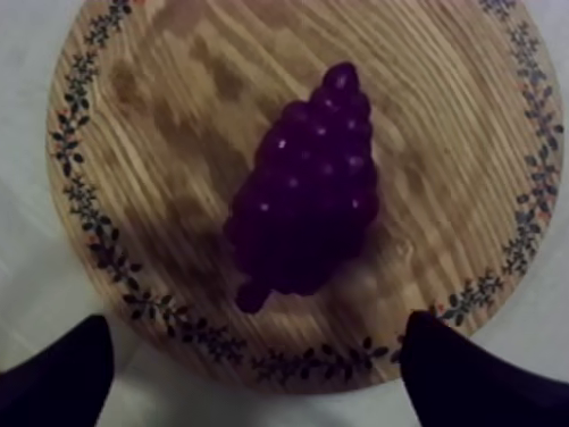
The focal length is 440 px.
Q1. Compute the depth of the spot at <75, 273> in camera coordinates. I need it in mm.
A1. About 282 millimetres

Q2. Compute the depth of the spot at <502, 109> in camera coordinates. I need it in mm.
A2. About 235 millimetres

Q3. Compute the depth of the spot at <222, 70> in camera coordinates. I need it in mm.
A3. About 252 millimetres

Q4. Compute the depth of the spot at <19, 167> in camera coordinates. I need it in mm.
A4. About 279 millimetres

